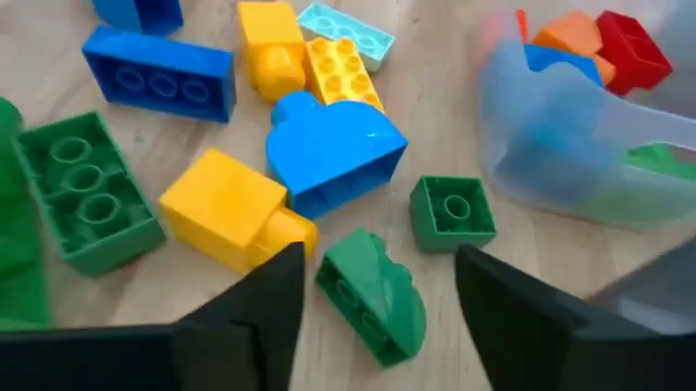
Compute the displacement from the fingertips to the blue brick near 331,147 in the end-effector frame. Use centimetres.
Roughly 1.9 centimeters left, 2.2 centimeters up and 5.6 centimeters forward.
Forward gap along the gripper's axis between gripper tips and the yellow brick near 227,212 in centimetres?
The yellow brick near 227,212: 2.5 centimeters.
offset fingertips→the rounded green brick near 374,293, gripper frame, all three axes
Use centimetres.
Head 0.2 centimeters left, 2.0 centimeters down and 0.9 centimeters forward.
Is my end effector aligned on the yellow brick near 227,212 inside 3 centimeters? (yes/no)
No
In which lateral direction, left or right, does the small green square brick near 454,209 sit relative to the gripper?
Looks like right.
